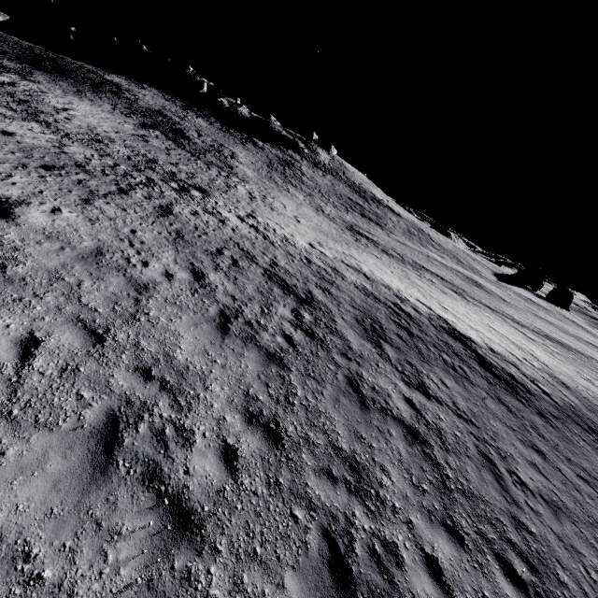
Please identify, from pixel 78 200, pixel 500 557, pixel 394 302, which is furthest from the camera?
pixel 394 302

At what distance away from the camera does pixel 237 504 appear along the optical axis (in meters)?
4.74

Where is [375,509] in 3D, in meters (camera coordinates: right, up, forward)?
(1.45, -4.00, 5.68)

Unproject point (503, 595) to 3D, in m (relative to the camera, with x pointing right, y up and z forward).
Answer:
(3.68, -5.34, 5.39)

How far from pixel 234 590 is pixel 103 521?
1945 mm

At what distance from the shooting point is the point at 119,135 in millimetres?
26797

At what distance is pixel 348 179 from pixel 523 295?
45.0m

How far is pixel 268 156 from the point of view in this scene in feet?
176

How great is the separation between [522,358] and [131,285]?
20044 millimetres

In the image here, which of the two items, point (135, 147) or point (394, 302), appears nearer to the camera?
point (394, 302)

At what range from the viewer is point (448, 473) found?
721 centimetres

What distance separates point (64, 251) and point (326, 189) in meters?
51.2

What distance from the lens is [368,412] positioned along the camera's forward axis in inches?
306

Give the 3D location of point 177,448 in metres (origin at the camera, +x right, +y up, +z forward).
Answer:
(-2.03, -2.52, 5.02)

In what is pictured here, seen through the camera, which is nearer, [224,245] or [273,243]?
[224,245]

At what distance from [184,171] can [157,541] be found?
26043 mm

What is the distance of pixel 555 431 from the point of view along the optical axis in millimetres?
11180

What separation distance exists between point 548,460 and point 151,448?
11498mm

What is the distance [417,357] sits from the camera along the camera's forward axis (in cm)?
1169

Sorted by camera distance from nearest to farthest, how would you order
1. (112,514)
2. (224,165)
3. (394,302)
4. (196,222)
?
1. (112,514)
2. (196,222)
3. (394,302)
4. (224,165)

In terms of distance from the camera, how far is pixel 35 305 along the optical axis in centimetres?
614

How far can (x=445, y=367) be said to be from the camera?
1191 cm

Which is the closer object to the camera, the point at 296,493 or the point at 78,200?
the point at 296,493
